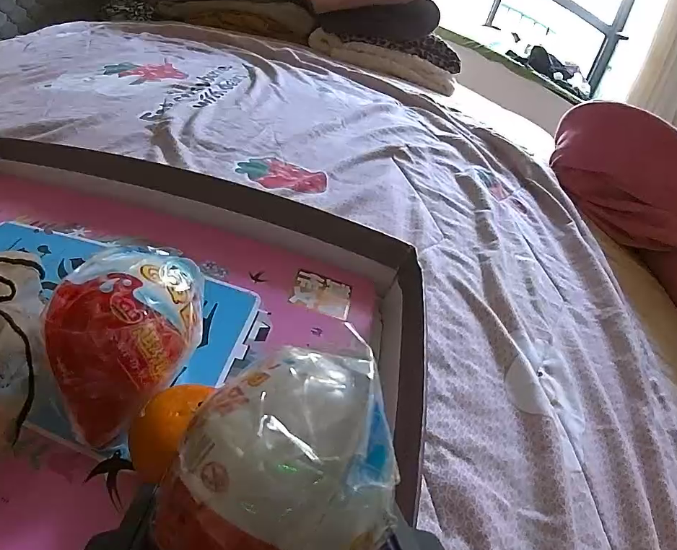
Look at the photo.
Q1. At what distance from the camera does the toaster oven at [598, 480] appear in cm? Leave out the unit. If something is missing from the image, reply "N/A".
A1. N/A

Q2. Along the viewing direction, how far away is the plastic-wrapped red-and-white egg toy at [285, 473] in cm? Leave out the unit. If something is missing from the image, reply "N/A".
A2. 8.0

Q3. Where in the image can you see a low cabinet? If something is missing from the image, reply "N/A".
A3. N/A

